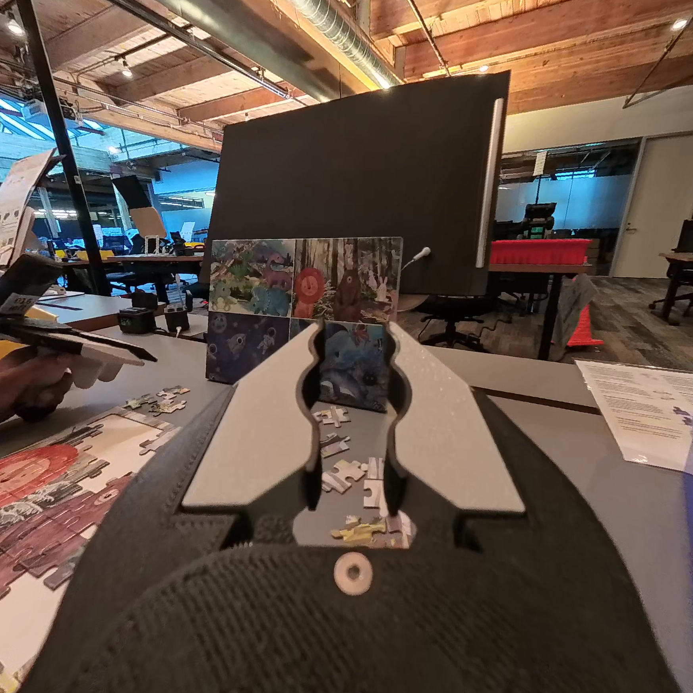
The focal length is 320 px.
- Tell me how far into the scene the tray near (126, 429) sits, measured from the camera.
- 39.4 cm
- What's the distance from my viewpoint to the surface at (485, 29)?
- 415.1 cm
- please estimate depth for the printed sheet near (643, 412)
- 38.4 cm
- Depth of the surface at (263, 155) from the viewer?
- 53.1 cm
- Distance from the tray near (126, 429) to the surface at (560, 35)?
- 590.6 cm
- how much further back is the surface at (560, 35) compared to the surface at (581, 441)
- 351.6 cm
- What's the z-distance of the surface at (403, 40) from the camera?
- 437.6 cm
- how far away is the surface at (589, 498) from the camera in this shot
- 26.5 cm
